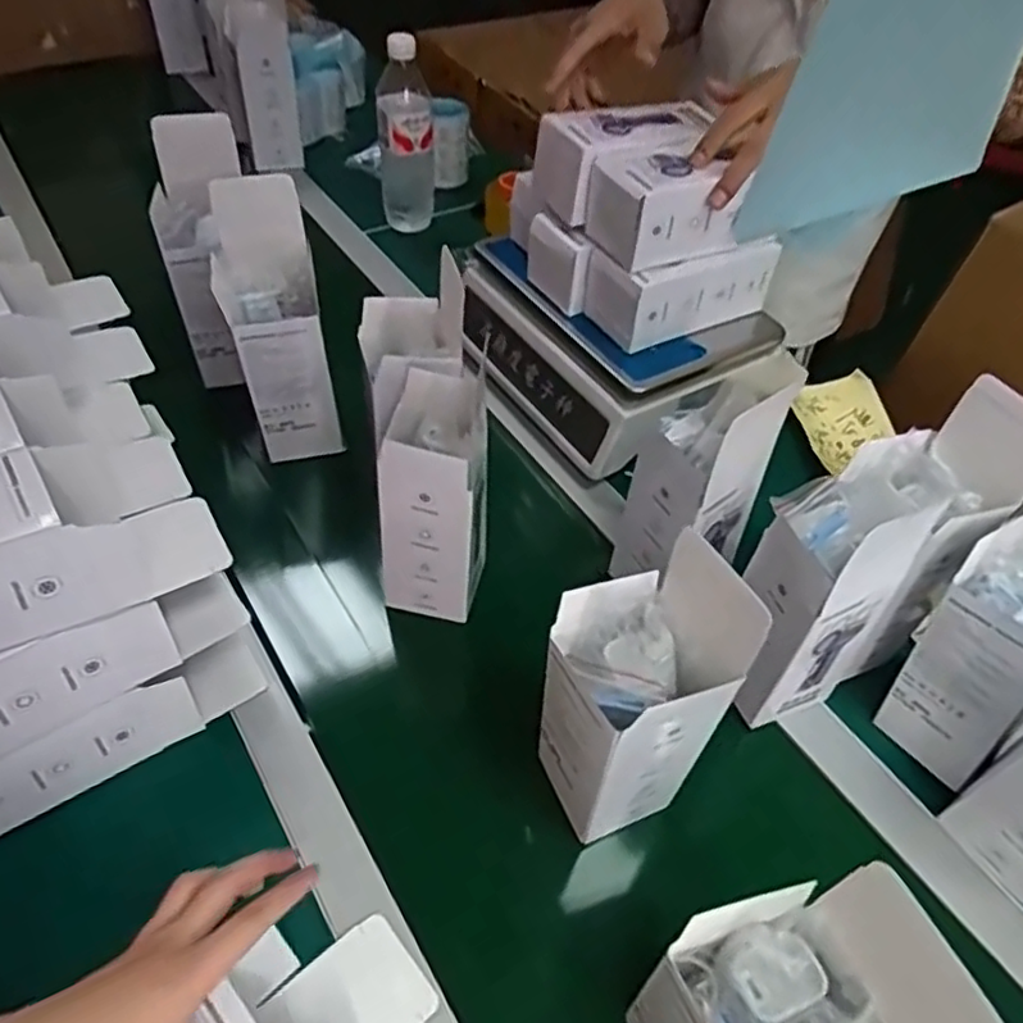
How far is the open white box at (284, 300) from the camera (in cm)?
69.6
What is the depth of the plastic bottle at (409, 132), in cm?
96.9
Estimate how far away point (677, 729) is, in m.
0.436
